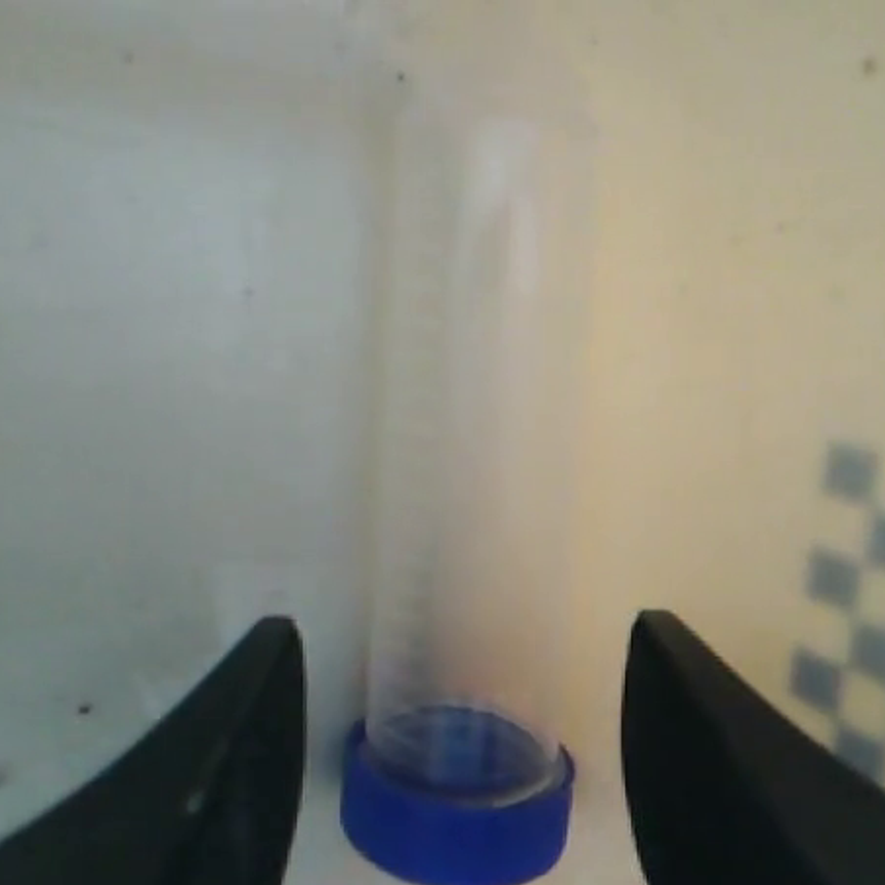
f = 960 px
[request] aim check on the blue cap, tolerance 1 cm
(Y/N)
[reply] N.
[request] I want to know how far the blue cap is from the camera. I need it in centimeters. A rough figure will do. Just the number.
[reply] 13
